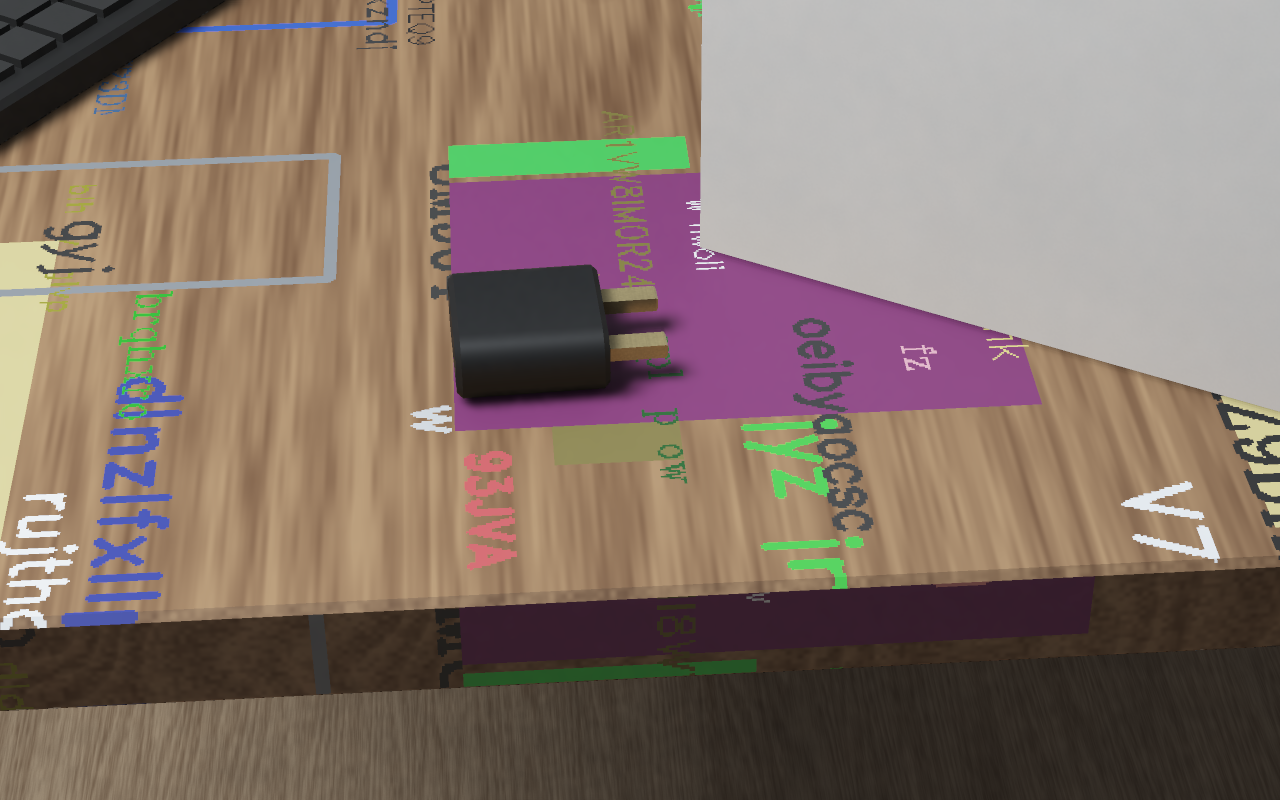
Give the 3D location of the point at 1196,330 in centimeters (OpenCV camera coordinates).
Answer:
(14.4, -1.8, 69.3)

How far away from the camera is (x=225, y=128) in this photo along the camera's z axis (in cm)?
81.5

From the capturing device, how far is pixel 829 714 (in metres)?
1.674

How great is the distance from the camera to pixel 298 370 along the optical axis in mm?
712

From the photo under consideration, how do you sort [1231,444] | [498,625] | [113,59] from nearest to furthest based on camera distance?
[498,625], [1231,444], [113,59]

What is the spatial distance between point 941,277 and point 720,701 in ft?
3.237

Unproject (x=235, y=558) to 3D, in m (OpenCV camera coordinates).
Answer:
(-0.098, 0.038, 0.649)

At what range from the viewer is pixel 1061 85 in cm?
67.3

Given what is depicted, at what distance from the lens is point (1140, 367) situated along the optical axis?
0.707m

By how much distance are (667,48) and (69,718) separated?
0.950m

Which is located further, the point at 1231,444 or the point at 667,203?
the point at 667,203

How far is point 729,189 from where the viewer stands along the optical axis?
742 millimetres

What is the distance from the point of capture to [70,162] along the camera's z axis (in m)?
0.800

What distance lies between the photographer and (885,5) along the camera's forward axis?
2.250 ft

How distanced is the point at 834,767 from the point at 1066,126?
100.0 centimetres

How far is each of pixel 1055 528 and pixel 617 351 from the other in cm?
12.4

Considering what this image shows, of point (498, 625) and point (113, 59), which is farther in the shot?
point (113, 59)
